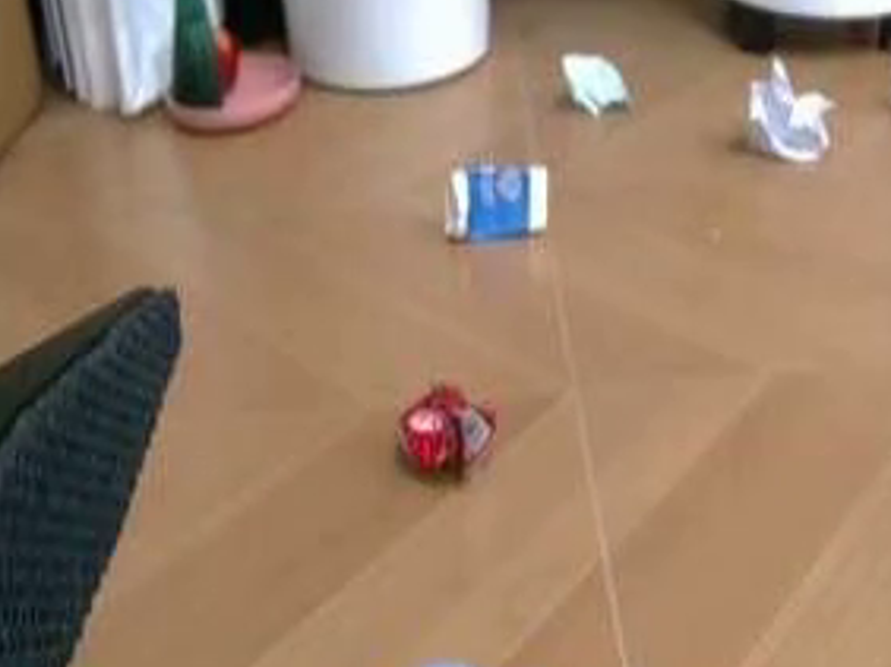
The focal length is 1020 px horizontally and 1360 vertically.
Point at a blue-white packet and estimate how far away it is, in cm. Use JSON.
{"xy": [497, 200], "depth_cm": 125.3}
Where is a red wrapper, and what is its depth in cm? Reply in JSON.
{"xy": [443, 434], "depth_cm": 91.3}
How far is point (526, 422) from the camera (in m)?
0.99
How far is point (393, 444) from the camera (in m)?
0.98
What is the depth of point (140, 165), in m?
1.47
